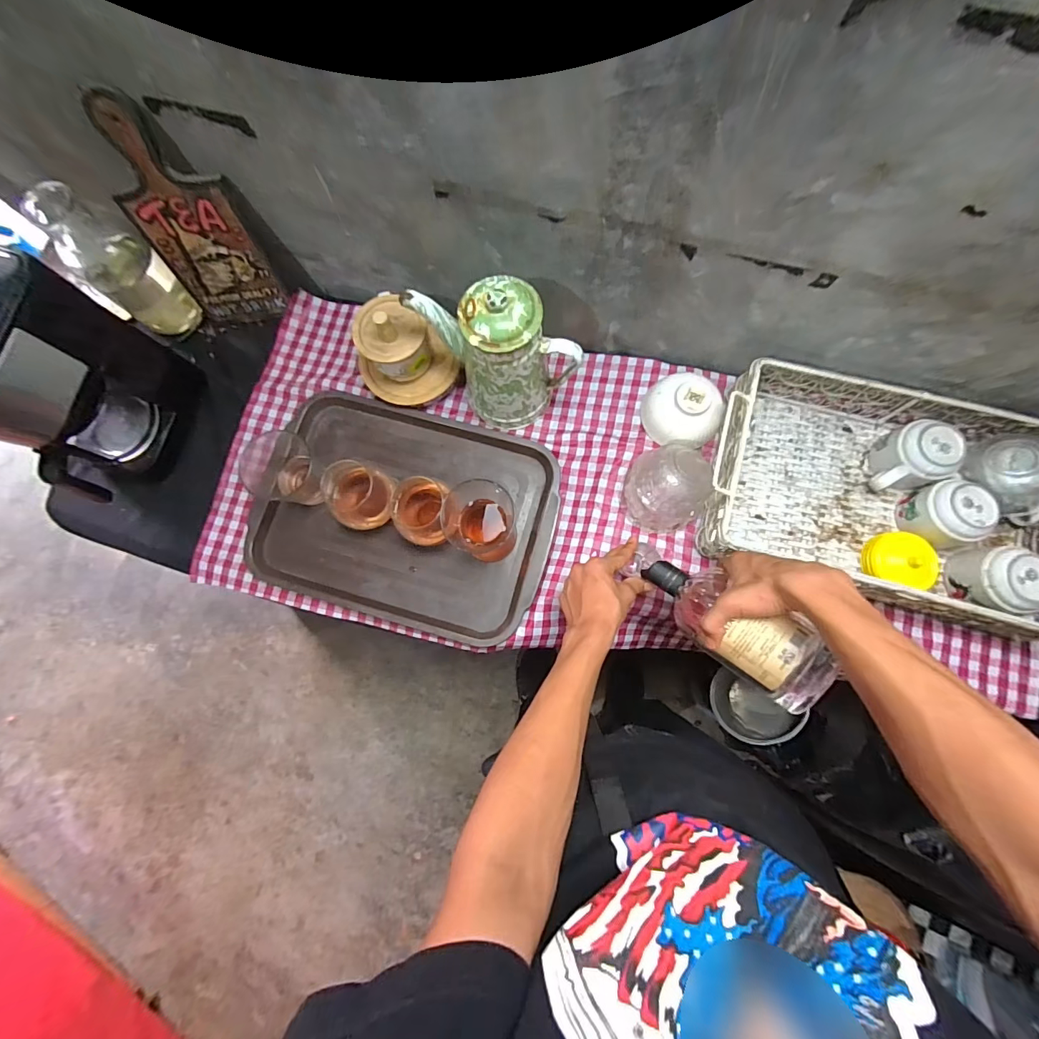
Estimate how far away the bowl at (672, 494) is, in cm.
58.2
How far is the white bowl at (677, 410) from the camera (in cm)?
60.8
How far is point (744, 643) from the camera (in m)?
0.44
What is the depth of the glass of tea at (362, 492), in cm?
60.8
